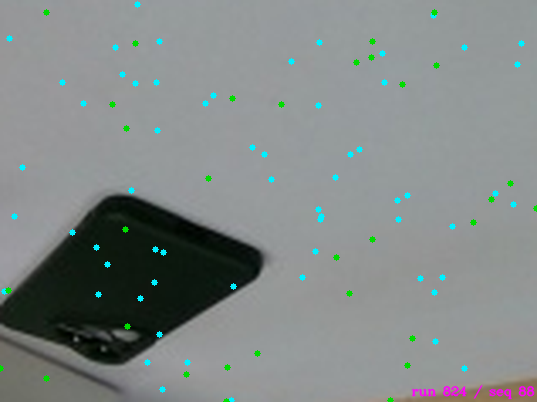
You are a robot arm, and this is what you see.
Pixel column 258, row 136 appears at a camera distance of 0.27 metres.
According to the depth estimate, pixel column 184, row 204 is 0.32 metres from the camera.
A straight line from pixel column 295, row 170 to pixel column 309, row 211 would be 0.03 metres long.
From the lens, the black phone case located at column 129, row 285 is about 0.37 metres away.
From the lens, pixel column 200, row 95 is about 0.26 metres away.
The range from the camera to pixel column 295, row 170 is 0.28 metres.
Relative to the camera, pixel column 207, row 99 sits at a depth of 0.26 metres.
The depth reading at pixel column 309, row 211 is 0.31 metres.
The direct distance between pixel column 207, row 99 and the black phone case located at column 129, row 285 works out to 0.14 metres.
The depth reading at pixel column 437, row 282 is 0.34 metres.
